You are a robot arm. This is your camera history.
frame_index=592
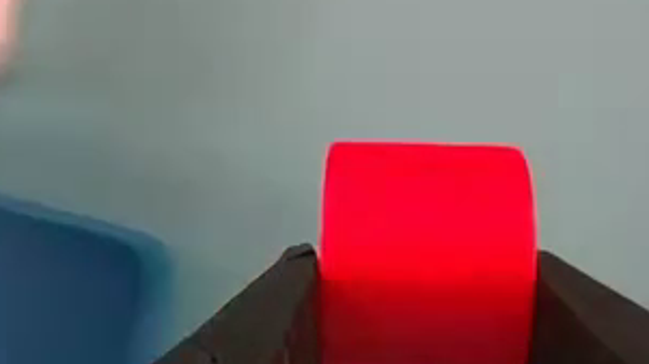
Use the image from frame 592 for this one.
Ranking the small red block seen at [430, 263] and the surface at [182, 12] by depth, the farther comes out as the surface at [182, 12].
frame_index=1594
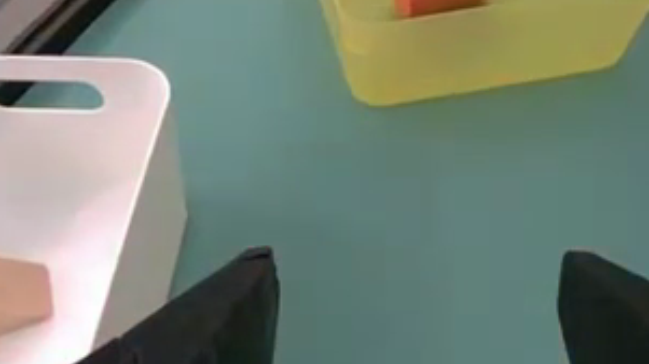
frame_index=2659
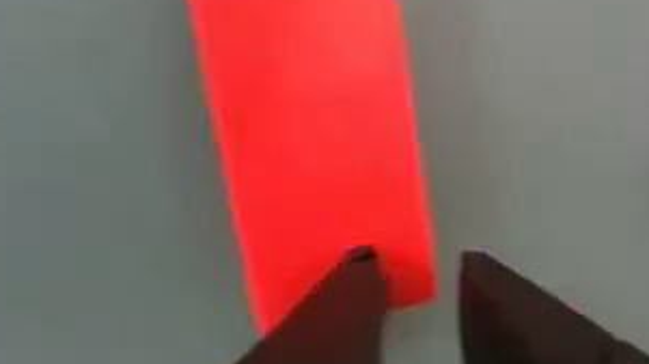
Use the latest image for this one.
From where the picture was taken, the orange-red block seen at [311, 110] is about 4.3 inches away.
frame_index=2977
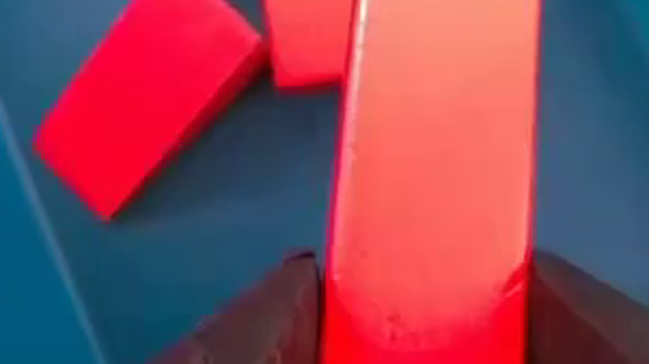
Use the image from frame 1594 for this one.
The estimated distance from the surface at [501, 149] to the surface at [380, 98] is 2.9 inches.
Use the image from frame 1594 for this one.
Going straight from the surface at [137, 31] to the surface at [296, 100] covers 4.8 inches.
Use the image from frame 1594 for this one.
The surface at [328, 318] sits 12.5 inches from the camera.
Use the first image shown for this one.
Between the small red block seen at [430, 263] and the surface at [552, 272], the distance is 0.7 inches.
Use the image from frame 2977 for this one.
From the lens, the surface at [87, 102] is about 6.9 inches away.
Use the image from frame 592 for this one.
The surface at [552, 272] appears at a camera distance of 3.7 inches.
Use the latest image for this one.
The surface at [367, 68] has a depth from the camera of 3.9 inches.
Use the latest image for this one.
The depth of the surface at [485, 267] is 3.8 inches.
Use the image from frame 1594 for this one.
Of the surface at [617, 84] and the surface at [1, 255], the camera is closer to the surface at [1, 255].
